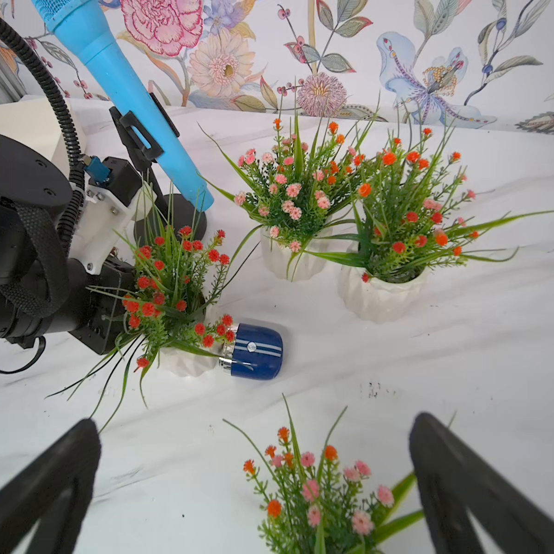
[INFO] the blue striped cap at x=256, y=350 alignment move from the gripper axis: right by 0.5cm, down by 14.4cm
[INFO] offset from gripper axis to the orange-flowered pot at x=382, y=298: right by 14.2cm, down by 9.2cm
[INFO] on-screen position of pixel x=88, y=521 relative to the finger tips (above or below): below
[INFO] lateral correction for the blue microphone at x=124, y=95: left
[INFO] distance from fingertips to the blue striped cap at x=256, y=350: 25.2cm
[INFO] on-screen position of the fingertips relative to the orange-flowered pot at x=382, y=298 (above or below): below
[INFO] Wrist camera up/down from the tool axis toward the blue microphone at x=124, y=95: up
